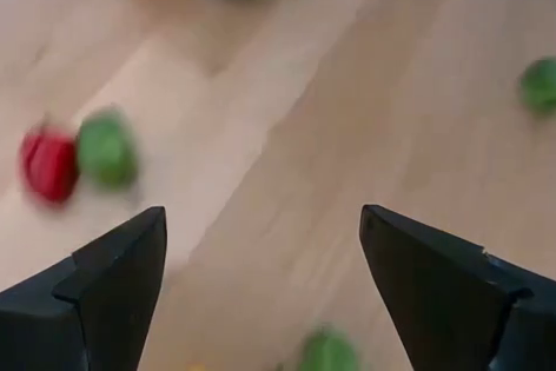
Question: How far forward of the tool tip is the red pepper at pixel (47, 148), along the tool axis (meters)? Round it.
Answer: approx. 0.07 metres

Question: Measure the sideways offset of the red pepper at pixel (47, 148) from the jaws. In meters, please. Round it.
Answer: left: 0.09 metres

